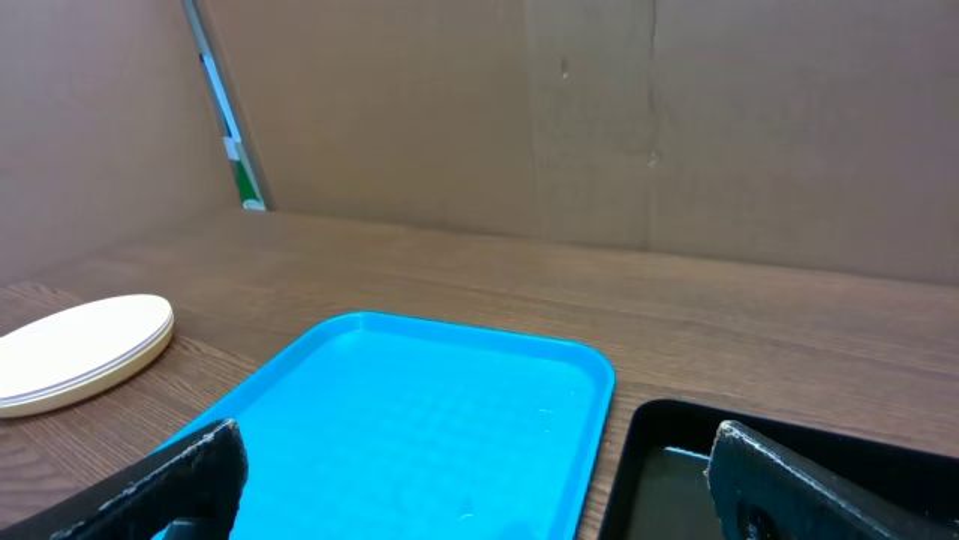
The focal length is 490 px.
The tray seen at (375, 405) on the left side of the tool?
Yep

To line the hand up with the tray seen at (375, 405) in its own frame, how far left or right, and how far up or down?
It's 8.3 cm to the left and 19.4 cm down in the gripper's frame.

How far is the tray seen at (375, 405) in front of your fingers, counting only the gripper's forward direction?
24.0 cm along the approach axis.

